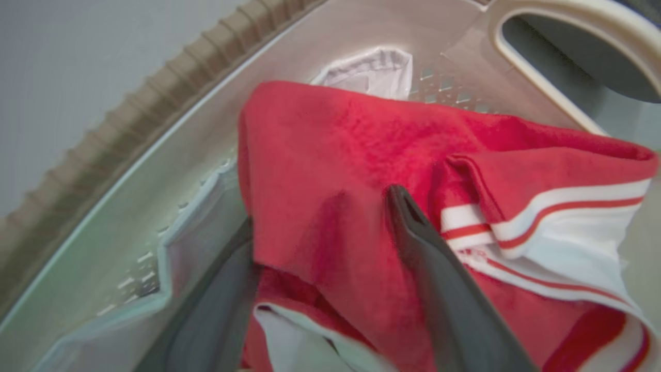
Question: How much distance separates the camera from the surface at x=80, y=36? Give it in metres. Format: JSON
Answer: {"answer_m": 0.203}

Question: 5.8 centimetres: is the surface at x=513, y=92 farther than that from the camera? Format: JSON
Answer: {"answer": true}

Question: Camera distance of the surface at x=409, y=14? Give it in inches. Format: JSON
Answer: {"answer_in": 4.5}

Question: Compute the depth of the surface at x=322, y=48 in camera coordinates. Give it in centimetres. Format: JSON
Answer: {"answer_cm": 11.7}

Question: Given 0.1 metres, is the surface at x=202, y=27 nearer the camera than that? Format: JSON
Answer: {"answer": false}

